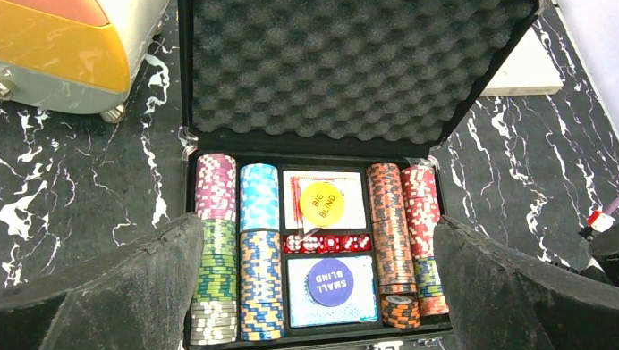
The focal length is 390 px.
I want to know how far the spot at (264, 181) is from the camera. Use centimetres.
39.4cm
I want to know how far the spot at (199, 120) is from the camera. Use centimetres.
38.9cm
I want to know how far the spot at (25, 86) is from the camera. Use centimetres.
35.2cm
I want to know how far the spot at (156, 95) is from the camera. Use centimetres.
44.8cm
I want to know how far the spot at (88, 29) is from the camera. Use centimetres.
27.2cm
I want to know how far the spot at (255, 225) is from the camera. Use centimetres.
37.6cm
